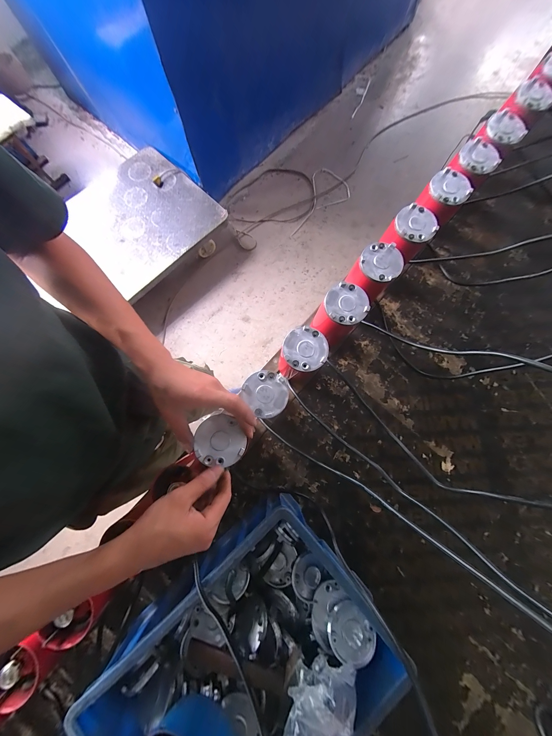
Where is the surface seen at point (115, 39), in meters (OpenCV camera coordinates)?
(-0.742, -1.512, 1.102)

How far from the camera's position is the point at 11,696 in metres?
0.329

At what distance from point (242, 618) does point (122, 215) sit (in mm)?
1852

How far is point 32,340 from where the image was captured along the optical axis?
0.734 feet

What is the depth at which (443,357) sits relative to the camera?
57.6 centimetres

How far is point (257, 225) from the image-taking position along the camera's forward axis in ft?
5.181

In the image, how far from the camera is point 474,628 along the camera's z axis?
1.575 ft

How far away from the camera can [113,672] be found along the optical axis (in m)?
0.335

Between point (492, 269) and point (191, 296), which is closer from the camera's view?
point (492, 269)

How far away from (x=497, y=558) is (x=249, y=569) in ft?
1.698

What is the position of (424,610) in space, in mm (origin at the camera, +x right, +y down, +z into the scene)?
(309, 504, 497)

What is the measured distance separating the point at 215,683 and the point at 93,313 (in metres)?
0.634

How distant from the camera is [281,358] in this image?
22.39 inches

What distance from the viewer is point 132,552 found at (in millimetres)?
250

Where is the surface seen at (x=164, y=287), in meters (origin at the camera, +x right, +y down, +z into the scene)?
(-0.722, -0.522, 1.550)

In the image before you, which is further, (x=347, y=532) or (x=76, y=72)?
(x=76, y=72)

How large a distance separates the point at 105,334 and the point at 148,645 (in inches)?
17.71

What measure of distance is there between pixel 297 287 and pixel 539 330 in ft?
3.730

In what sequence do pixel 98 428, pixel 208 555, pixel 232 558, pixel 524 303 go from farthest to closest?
pixel 524 303 > pixel 208 555 > pixel 232 558 > pixel 98 428

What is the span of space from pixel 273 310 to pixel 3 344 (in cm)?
133.5

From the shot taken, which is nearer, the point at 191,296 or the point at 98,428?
the point at 98,428

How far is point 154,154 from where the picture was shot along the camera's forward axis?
4.894 feet

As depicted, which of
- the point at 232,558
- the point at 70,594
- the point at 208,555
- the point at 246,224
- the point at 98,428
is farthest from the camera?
the point at 246,224
